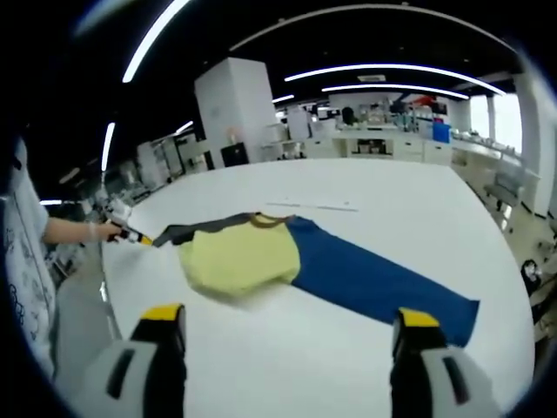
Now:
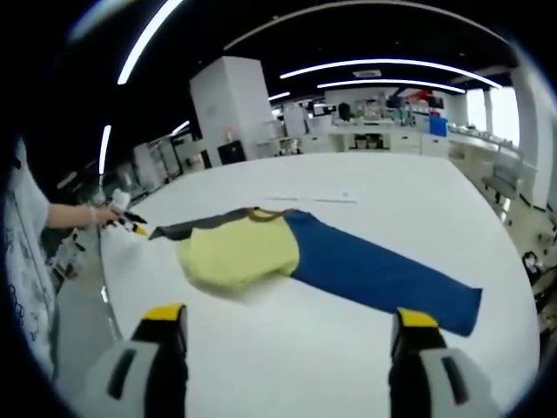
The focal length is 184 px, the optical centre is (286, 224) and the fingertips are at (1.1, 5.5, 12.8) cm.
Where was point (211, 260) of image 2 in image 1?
[213, 266]
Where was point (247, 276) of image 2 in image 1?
[249, 283]
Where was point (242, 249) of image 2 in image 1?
[243, 255]
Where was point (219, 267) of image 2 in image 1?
[221, 273]
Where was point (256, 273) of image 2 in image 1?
[257, 280]
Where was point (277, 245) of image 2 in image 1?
[278, 252]
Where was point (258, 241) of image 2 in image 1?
[260, 248]
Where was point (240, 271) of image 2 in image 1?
[241, 278]
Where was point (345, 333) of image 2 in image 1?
[344, 342]
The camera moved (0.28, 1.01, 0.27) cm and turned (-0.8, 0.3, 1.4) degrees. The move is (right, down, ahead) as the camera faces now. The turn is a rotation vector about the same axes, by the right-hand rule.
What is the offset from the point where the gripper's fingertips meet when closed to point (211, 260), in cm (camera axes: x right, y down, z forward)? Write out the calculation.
Same point in image 1: (213, 266)
Lens distortion: small
Corrected for the turn = (213, 266) rotated by (0.8, -0.3, -1.4) degrees = (213, 265)
Parallax in y = 265 - 260 = 5 px, too small to triangulate
Estimated depth ≈ 30.9 cm
Right of the camera ≈ -13.5 cm
Down from the camera ≈ 6.6 cm
Offset = (right, down, depth) - fingertips = (-13.5, 6.6, 30.9) - (1.1, 5.5, 12.8) = (-14.6, 1.1, 18.1) cm
Between the fingers? no
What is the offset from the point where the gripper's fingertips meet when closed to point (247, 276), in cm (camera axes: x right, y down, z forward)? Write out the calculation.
Same point in image 1: (249, 283)
Lens distortion: small
Corrected for the turn = (249, 283) rotated by (0.8, -0.3, -1.4) degrees = (250, 281)
Parallax in y = 281 - 276 = 5 px, too small to triangulate
Estimated depth ≈ 27.8 cm
Right of the camera ≈ -6.1 cm
Down from the camera ≈ 8.2 cm
Offset = (right, down, depth) - fingertips = (-6.1, 8.2, 27.8) - (1.1, 5.5, 12.8) = (-7.2, 2.7, 15.0) cm
Between the fingers? no
